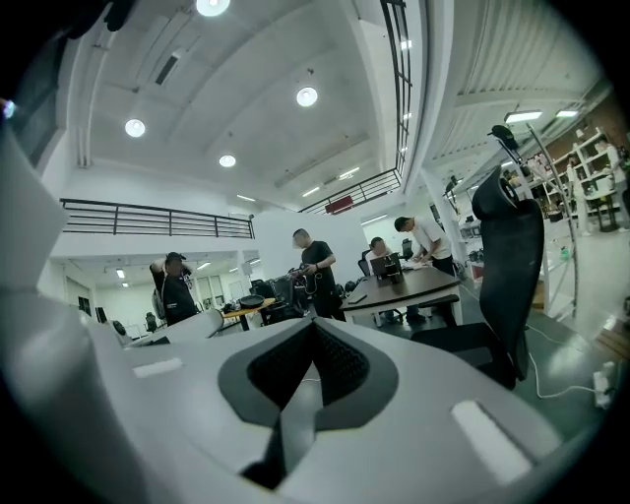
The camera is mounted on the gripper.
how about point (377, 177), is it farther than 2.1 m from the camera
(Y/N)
Y

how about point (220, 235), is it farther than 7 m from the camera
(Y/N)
N

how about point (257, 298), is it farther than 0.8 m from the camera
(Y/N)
Y

